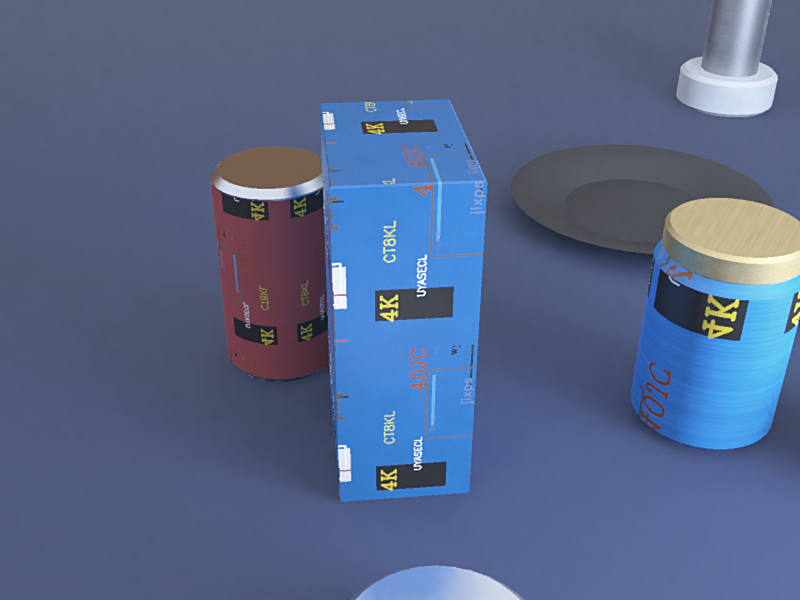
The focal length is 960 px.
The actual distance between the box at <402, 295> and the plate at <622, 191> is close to forty-one centimetres.
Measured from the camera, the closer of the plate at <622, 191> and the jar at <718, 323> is the jar.
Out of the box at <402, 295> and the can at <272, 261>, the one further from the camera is the can.
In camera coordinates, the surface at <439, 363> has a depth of forty-three centimetres.
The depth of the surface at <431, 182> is thirty-nine centimetres.
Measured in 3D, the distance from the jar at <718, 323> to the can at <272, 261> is twenty-three centimetres.
